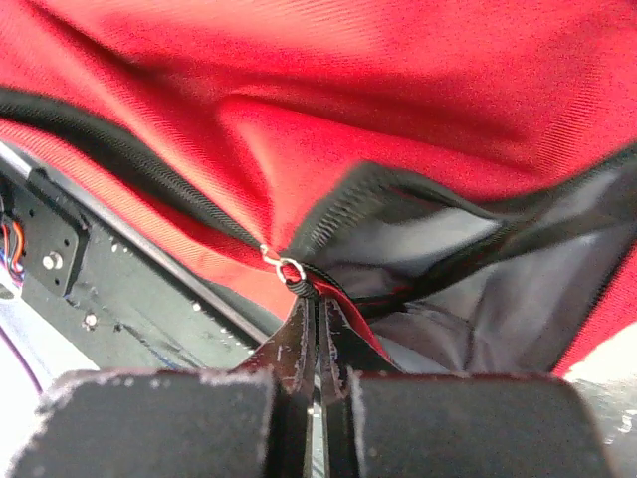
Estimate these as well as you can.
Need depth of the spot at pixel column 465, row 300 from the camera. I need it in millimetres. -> About 213 mm.
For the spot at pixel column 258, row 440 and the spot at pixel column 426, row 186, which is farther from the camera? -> The spot at pixel column 426, row 186.
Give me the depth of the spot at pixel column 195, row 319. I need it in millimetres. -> About 276 mm.
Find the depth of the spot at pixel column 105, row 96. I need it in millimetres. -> About 144 mm.
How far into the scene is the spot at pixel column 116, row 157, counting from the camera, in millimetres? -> About 158 mm.
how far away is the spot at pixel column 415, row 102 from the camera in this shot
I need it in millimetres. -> About 147 mm.
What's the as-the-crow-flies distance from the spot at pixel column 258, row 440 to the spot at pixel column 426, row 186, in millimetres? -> About 118 mm.
